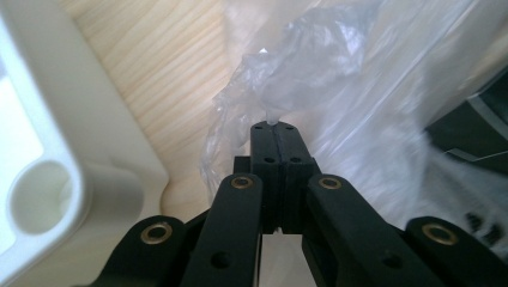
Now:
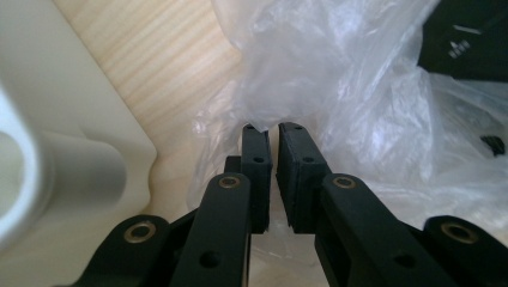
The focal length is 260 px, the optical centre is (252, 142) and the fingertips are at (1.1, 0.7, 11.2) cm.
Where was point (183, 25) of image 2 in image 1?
[198, 66]
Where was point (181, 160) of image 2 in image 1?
[190, 186]
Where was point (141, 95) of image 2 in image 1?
[158, 126]
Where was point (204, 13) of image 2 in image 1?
[216, 56]
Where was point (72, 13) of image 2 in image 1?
[103, 54]
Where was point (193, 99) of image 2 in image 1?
[203, 131]
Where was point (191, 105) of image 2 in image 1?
[201, 136]
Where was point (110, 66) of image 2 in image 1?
[133, 99]
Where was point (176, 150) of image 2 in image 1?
[186, 176]
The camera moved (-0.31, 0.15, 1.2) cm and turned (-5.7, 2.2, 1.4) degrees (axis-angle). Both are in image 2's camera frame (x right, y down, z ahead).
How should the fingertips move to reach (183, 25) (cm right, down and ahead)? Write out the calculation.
Same point in image 1: (198, 66)
Lens distortion: small
Corrected for the turn = (198, 66) rotated by (5.7, -2.2, -1.4) degrees = (183, 38)
Shift in y = 38 - 25 = 13 px
Pixels from centre = 38 - 142 = -104 px
Depth = (focal length * move down - pixels from centre * move ahead) / shift = (260 * 0.15 - (-104) * 1.2) / 13 = (39 - (-124.8)) / 13 = 163.8 / 13 = 12.6 cm
Right of the camera = (x - centre x) * depth / focal length = (183 - 252) * 12.6 / 260 = -3.3 cm
Down from the camera = (y - centre y) * depth / focal length = (25 - 142) * 12.6 / 260 = -5.7 cm
From the fingertips = (right, down, depth) - fingertips = (-3.3, -5.7, 12.6) - (1.1, 0.7, 11.2) = (-4.4, -6.4, 1.4) cm
Would closing now pinch that exact spot? no
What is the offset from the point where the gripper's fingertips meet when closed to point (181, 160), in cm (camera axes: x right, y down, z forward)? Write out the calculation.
Same point in image 1: (190, 186)
Lens distortion: small
Corrected for the turn = (190, 186) rotated by (5.7, -2.2, -1.4) degrees = (181, 162)
Shift in y = 162 - 160 = 2 px, too small to triangulate
Estimated depth: about 12.1 cm
Right of the camera = (x - centre x) * depth / focal length = (181 - 252) * 12.1 / 260 = -3.3 cm
Down from the camera = (y - centre y) * depth / focal length = (160 - 142) * 12.1 / 260 = 0.8 cm
From the fingertips = (right, down, depth) - fingertips = (-3.3, 0.8, 12.1) - (1.1, 0.7, 11.2) = (-4.4, 0.1, 0.9) cm
Would closing now pinch that exact spot? maybe
